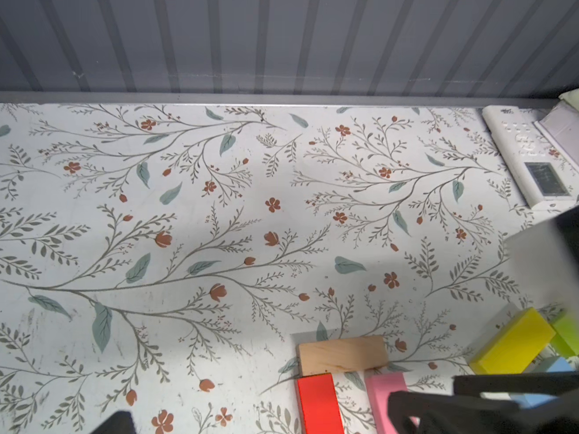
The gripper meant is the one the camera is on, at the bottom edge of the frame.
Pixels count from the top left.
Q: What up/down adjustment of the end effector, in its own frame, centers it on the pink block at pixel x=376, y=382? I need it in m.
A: For the arm to point straight at the pink block at pixel x=376, y=382, its up/down shift in the tool frame is 0.107 meters down.
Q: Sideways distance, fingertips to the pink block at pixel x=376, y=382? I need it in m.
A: I'd say 0.083 meters to the right.
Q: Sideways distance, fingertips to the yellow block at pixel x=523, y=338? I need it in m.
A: I'd say 0.230 meters to the right.
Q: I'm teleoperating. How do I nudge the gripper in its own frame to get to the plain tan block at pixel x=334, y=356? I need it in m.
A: It's 0.051 meters to the right, 0.093 meters down and 0.123 meters forward.
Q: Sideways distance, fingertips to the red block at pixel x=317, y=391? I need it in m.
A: I'd say 0.034 meters to the right.
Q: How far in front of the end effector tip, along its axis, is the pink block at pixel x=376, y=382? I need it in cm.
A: Something like 11.1 centimeters.
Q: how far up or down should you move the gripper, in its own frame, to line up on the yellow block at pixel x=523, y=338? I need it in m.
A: In the gripper's frame, the vertical correction needed to align with the yellow block at pixel x=523, y=338 is 0.098 meters down.
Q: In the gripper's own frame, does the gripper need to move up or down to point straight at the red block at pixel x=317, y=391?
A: To aim directly at the red block at pixel x=317, y=391, the end effector must shift, in its own frame, down.
